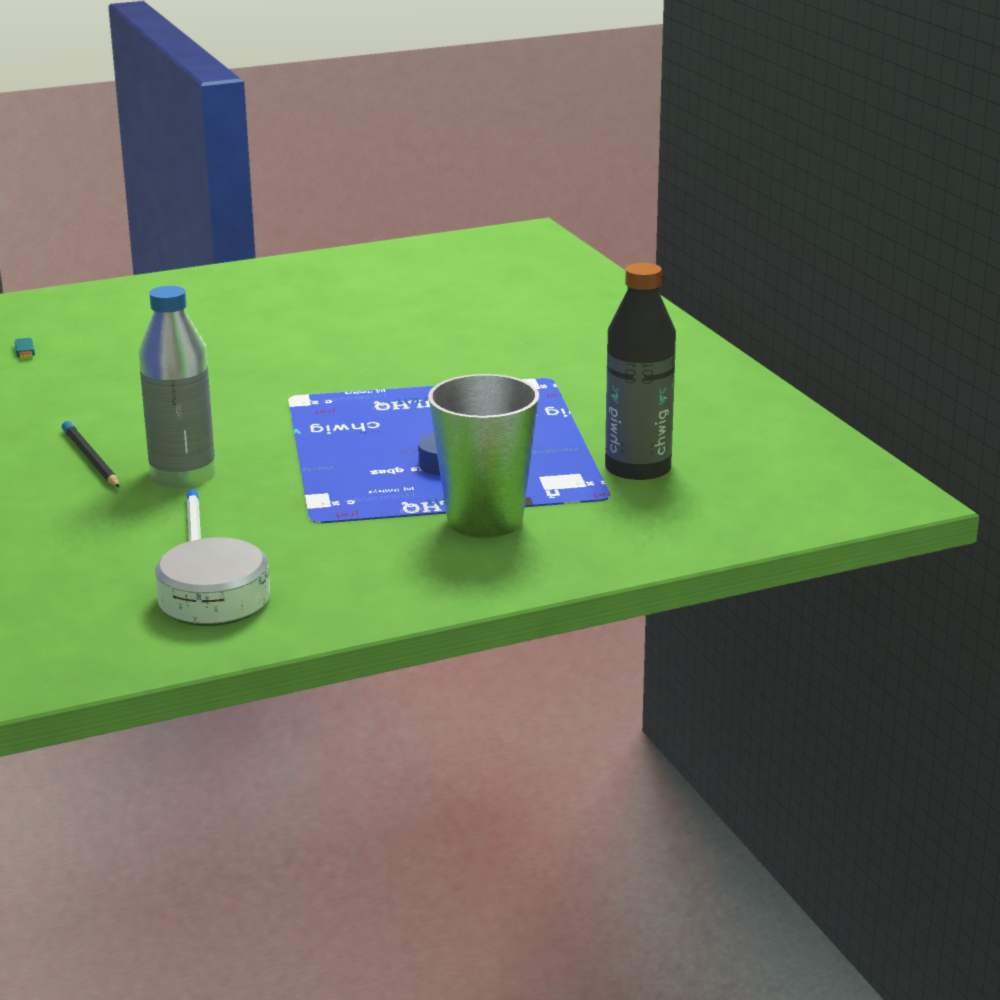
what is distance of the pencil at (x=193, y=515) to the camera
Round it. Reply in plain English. I'd estimate 1.6 meters.
